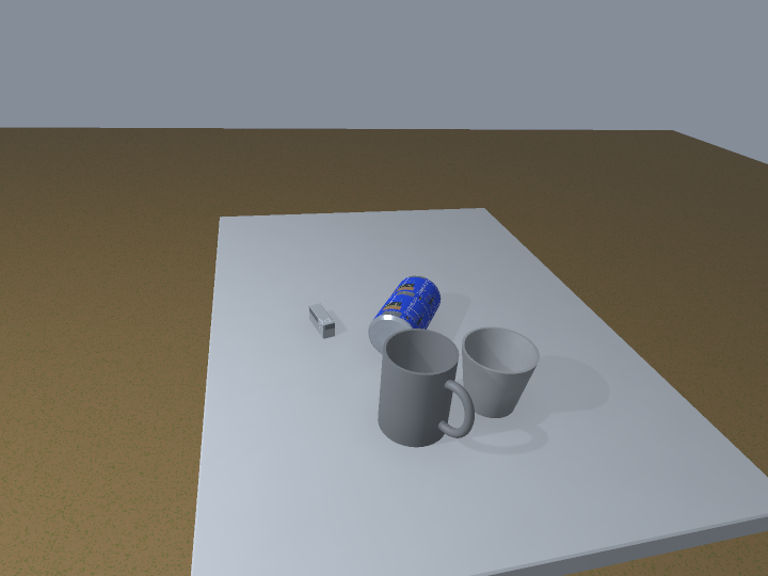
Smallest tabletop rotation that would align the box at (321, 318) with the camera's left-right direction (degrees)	62
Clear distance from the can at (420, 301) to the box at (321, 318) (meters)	0.054
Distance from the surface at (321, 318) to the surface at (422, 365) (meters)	0.182
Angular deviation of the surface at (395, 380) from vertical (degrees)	0
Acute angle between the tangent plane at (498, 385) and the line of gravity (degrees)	10
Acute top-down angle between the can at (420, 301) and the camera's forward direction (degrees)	19
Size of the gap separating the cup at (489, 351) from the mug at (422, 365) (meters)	0.020
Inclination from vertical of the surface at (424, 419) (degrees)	0
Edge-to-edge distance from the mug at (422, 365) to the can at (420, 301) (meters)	0.058
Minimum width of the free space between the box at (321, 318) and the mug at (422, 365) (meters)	0.144
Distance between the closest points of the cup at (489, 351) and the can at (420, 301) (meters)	0.068
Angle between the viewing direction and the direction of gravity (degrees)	60
